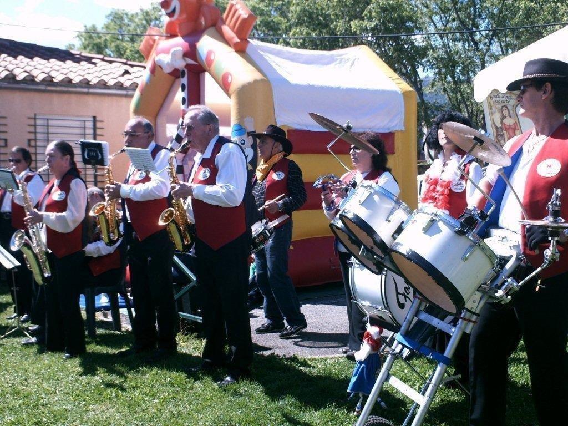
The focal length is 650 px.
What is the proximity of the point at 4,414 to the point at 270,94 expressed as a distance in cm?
462

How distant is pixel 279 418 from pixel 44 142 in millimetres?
11241

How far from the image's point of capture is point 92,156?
5.20m

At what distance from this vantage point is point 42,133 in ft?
44.9

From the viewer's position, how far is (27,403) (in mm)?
4445

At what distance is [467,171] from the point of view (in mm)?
4672

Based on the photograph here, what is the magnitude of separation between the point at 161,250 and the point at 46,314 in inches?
57.0

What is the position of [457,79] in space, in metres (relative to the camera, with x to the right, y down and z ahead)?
(6.46, -4.95, 24.16)

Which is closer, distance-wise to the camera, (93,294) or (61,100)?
(93,294)

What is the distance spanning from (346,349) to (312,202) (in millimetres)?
3138

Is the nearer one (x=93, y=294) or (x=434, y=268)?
(x=434, y=268)

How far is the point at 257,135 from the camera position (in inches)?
248

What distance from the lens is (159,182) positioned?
518 centimetres

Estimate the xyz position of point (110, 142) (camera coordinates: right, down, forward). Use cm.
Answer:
(-380, -154, 1427)

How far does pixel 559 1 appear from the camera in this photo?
20.4 metres

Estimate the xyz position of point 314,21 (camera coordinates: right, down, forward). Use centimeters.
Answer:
(115, -716, 2431)

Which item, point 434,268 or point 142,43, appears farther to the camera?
point 142,43

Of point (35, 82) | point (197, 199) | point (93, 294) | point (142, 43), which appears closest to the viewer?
point (197, 199)

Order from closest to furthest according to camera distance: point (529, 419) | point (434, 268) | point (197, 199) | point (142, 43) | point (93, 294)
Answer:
point (434, 268)
point (529, 419)
point (197, 199)
point (93, 294)
point (142, 43)

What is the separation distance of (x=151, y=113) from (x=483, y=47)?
59.9 ft

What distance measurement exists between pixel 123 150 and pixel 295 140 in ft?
10.5

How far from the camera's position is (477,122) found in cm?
2628

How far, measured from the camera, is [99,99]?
14109 mm
